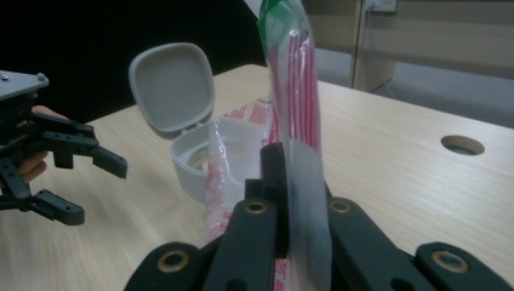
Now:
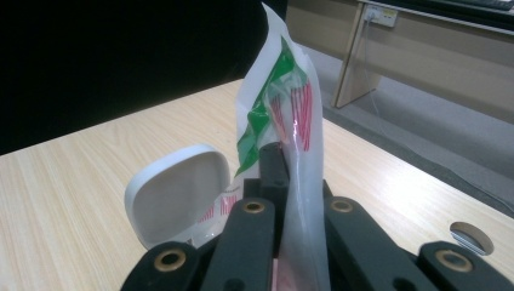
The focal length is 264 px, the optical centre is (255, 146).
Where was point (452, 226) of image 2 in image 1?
[444, 140]
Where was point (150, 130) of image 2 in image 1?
hidden
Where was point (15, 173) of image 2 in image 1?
hidden
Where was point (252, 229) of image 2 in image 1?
on the gripper
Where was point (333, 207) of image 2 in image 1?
on the gripper
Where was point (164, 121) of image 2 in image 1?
hidden
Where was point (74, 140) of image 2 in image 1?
[104, 120]
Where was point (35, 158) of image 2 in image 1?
hidden
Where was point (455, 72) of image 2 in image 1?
[466, 42]
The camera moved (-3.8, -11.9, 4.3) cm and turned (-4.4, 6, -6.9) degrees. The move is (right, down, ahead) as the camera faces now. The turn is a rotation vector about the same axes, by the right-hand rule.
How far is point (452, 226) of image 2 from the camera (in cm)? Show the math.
Match in image 1: (444, 140)
Lens distortion: small
With the camera's turn undone = (444, 140) rotated by (4.4, -6, 6.9) degrees = (406, 140)
Parallax in y = 140 − 226 = -86 px
Pixels from centre = 140 − 146 = -6 px
Depth = (focal length × move down − pixels from centre × move ahead) ÷ parallax = (264 × (-11.9) − (-6) × 4.3) ÷ (-86) = (-3141.6 − (-25.8)) ÷ (-86) = -3115.8 ÷ (-86) = 36.2 cm
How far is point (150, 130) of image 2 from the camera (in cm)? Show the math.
Match in image 1: hidden, so can't triangulate
Depth by eye ≈ 47.5 cm
